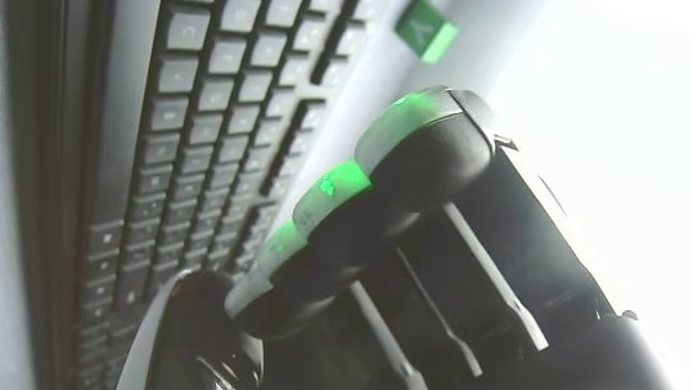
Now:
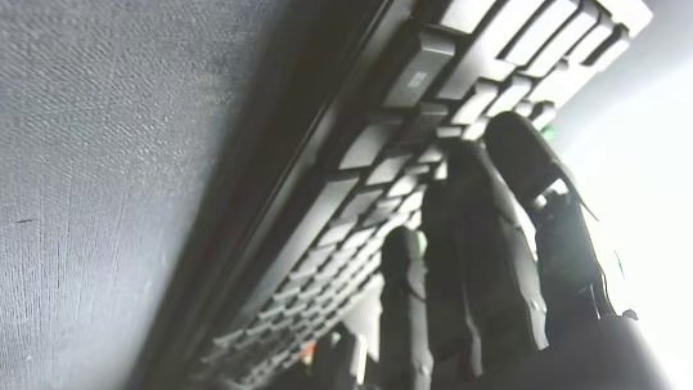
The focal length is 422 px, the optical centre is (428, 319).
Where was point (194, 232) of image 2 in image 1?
[10, 61]
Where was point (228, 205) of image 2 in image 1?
[39, 27]
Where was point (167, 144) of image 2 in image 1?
out of view
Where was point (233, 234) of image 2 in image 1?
[51, 62]
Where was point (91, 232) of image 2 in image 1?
out of view
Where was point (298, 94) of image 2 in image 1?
out of view
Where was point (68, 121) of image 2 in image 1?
out of view
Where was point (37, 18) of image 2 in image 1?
out of view
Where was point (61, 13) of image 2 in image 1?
out of view
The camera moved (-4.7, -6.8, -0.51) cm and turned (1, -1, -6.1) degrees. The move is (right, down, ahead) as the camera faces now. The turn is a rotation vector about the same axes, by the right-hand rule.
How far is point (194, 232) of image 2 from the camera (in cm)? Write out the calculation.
In image 1: (10, 61)
Lens distortion: too large to triangulate
Depth ≈ 14.3 cm
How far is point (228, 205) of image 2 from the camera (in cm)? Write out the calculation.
In image 1: (39, 27)
Lens distortion: too large to triangulate
Depth ≈ 14.2 cm
